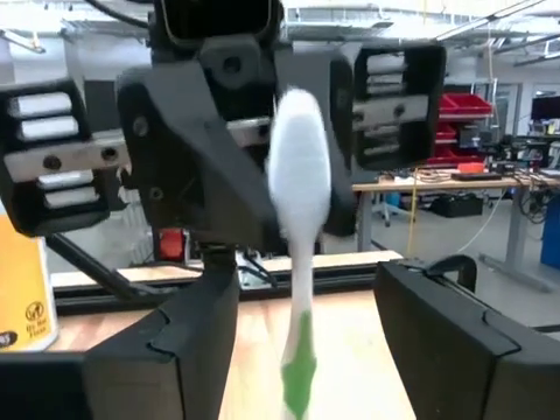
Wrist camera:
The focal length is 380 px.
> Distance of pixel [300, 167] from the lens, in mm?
Somewhere near 88 mm.
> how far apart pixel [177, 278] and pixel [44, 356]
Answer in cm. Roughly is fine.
About 65 cm.
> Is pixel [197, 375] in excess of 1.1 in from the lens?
yep
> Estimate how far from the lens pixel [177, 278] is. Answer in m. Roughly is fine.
Maybe 0.66 m.
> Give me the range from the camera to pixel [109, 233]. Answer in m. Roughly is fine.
That's 3.63 m.
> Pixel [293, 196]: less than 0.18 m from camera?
yep
